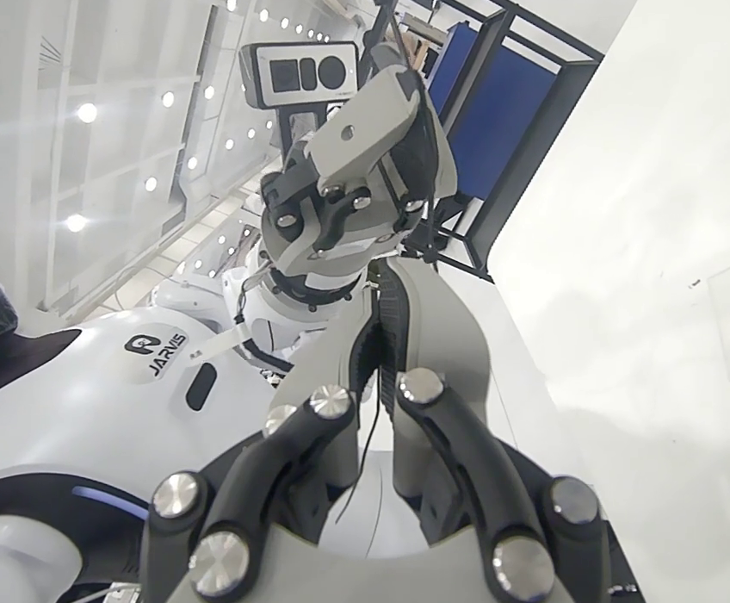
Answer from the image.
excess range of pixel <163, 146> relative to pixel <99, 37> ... 1.822 meters
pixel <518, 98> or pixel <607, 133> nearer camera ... pixel <607, 133>
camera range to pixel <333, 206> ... 0.165 meters
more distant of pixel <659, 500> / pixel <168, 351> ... pixel <168, 351>
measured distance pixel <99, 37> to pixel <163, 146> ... 1.939 meters
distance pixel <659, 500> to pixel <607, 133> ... 0.513 meters
